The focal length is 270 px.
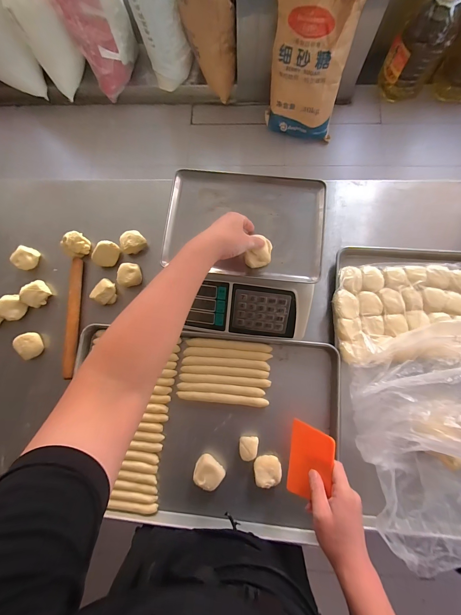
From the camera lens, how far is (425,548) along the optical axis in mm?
508

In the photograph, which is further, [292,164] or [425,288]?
[292,164]

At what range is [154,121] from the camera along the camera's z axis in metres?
1.77

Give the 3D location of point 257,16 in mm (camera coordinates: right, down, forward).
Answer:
(132, -1403, 1282)

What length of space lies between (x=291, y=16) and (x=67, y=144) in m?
1.49

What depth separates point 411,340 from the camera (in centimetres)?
54.9

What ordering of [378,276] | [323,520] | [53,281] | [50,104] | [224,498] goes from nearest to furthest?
[323,520], [224,498], [378,276], [53,281], [50,104]

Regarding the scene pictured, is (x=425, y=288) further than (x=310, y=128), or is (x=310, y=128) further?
(x=310, y=128)

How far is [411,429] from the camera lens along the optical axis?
1.353 feet

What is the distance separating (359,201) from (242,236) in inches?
18.02

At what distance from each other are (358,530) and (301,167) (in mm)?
1838

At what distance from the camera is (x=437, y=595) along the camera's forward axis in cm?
133.1

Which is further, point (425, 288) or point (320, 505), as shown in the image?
point (425, 288)

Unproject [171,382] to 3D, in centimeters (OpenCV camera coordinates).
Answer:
(-13.6, 17.5, 61.9)

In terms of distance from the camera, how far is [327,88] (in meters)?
1.38

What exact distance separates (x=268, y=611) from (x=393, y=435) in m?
0.28

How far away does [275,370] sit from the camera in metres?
0.61

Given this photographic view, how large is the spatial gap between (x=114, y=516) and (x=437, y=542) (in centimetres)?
63.2

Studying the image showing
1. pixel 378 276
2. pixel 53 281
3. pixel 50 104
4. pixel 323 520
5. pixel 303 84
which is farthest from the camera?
pixel 50 104

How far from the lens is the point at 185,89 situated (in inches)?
65.32

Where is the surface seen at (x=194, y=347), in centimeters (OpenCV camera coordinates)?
(-8.4, 9.3, 62.1)

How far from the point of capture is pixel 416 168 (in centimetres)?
174.7

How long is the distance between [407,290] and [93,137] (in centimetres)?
208.1
